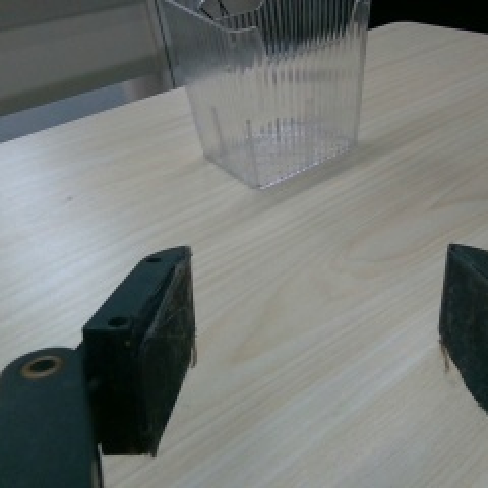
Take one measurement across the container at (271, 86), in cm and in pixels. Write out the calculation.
Actual span ≈ 12.1 cm
Edges: (188, 94), (360, 94)
Span in pixels = 360 − 188 = 172 px
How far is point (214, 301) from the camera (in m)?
0.223
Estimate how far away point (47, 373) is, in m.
0.064
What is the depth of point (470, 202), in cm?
27.5
